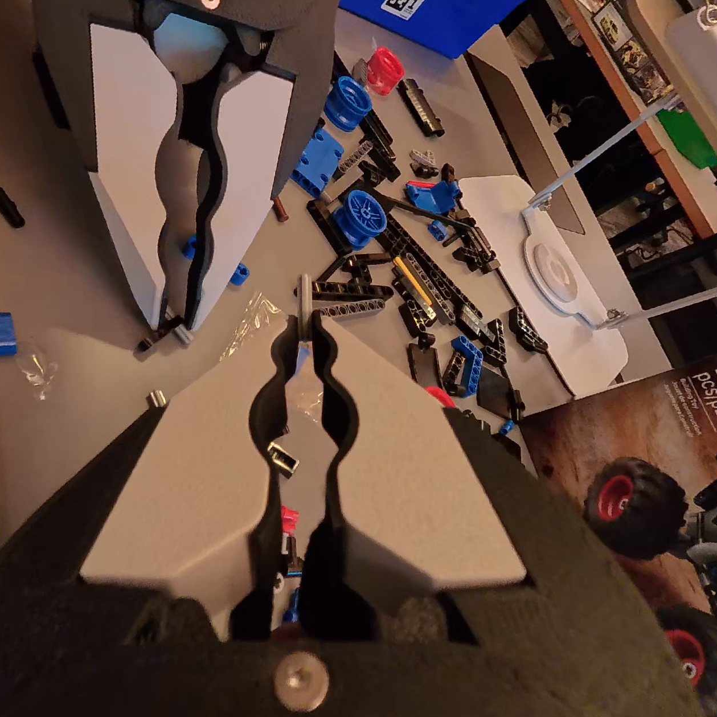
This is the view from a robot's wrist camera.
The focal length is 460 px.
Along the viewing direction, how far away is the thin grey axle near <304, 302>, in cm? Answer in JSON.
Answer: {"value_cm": 14.4}
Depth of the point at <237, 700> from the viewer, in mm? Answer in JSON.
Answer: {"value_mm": 46}
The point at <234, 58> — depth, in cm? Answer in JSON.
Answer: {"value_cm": 15.6}
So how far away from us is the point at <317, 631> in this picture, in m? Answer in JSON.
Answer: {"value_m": 0.175}
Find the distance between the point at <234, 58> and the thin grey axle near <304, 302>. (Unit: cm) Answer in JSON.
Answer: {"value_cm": 9.1}
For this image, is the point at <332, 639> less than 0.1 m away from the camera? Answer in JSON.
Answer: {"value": false}
